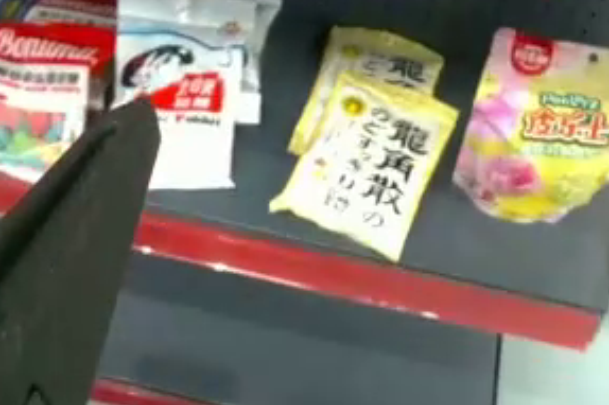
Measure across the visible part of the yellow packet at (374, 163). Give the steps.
Actual span ≈ 12.0 cm
Endpoints: (314, 138), (428, 186)
Span in pixels = √((428 − 314)² + (186 − 138)²) = 124 px
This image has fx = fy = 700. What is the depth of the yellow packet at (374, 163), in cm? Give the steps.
Distance from the camera = focal length × actual span / span in pixels = 700 × 12.0 / 124 = 67.7 cm
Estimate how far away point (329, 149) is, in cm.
67.9
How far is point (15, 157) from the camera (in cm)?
64.5
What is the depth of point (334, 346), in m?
1.031
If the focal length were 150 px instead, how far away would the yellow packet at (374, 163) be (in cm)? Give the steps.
Distance from the camera = focal length × actual span / span in pixels = 150 × 12.0 / 124 = 14.5 cm
